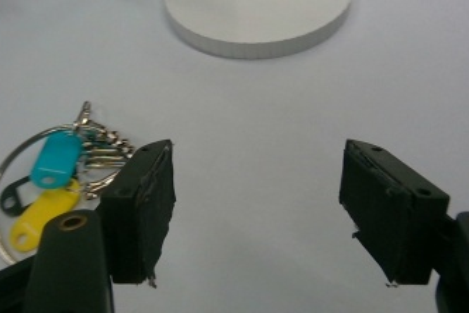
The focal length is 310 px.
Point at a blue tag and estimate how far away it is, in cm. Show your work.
Location: (55, 165)
Opposite edges: (39, 153), (74, 168)
Size in the image = sqrt((74 - 39)**2 + (168 - 153)**2) = 38 px
Real size ~ 2.4 cm
Depth = focal length * real size / size in the image = 310 * 2.4 / 38 = 19.6 cm
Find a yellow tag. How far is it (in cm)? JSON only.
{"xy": [57, 200], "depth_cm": 17.9}
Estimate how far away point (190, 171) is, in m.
0.193
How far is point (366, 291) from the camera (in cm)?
14.9
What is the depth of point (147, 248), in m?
0.072
